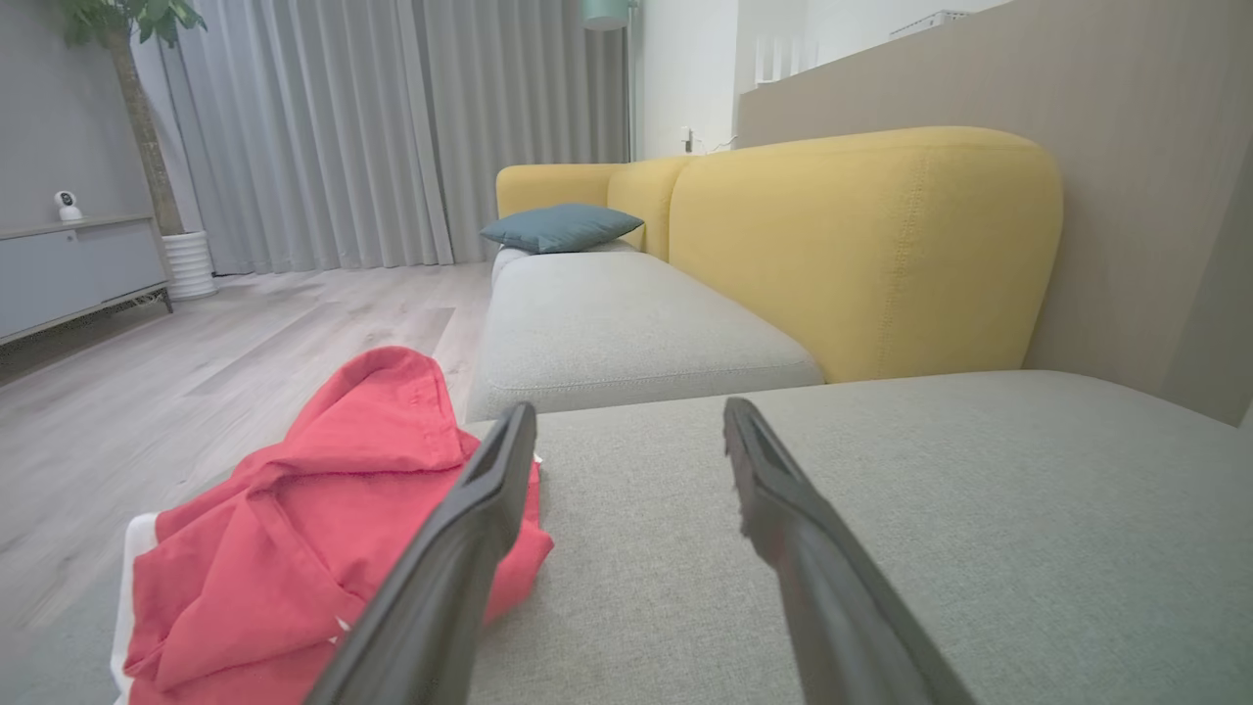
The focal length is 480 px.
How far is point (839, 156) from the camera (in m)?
0.809
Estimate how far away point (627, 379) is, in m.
0.712
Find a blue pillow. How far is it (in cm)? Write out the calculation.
Position in the image: (559, 226)
Opposite edges: (480, 232), (643, 224)
Size in the image = sqrt((643 - 480)**2 + (232 - 224)**2) = 163 px
Physical size ~ 64.8 cm
Distance from the camera = focal length * physical size / size in the image = 480 * 64.8 / 163 = 190.8 cm
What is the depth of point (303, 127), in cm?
315.8
